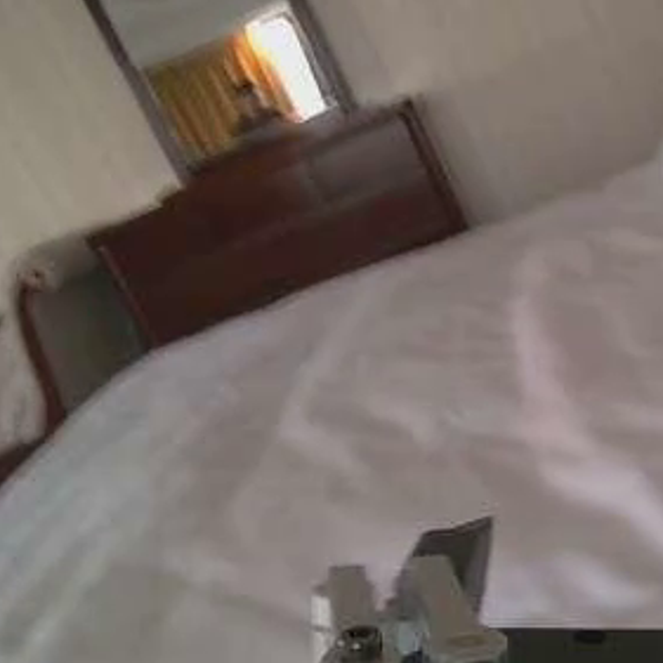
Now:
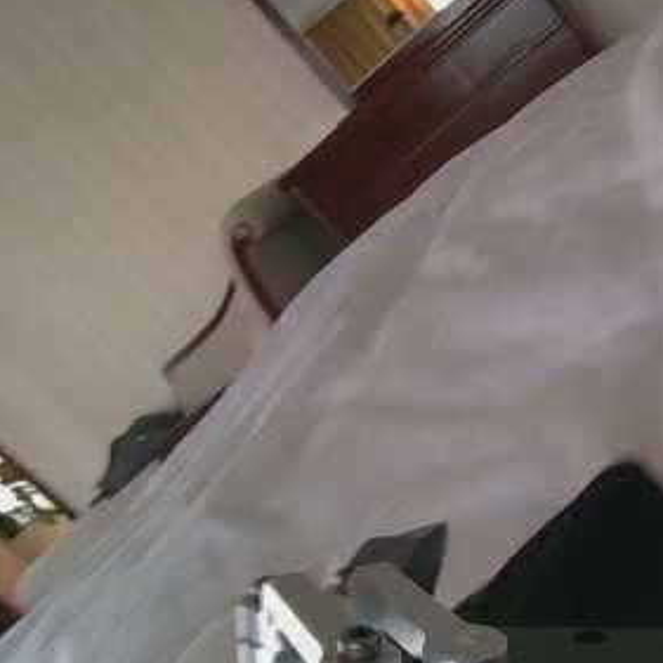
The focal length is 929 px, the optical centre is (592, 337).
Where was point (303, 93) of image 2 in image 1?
[135, 148]
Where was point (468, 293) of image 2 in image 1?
[353, 509]
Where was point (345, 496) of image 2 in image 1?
out of view
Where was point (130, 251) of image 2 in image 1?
out of view
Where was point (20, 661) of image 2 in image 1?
out of view
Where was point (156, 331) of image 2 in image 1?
out of view
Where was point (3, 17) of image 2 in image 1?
out of view
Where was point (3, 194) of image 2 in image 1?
out of view
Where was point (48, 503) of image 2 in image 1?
out of view
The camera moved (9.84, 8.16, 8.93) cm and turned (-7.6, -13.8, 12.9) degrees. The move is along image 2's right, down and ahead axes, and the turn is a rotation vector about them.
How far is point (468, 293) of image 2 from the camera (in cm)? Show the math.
Match in image 1: (353, 509)
Lens distortion: small
Without the rotation = (353, 509) rotated by (7.6, 13.8, -12.9) degrees = (611, 403)
Disparity in x = 611 - 468 = 143 px
Pixels from centre = 611 - 592 = 19 px
Depth = (focal length * move right - pixels from centre * move ahead) / disparity = (929 * 9.84 - 19 * 8.93) / 143 = (9141.36 - 169.67) / 143 = 8971.69 / 143 = 62.7 cm
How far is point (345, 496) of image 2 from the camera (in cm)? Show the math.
Match in image 1: out of view, so can't triangulate
Estimated depth ~ 49.6 cm
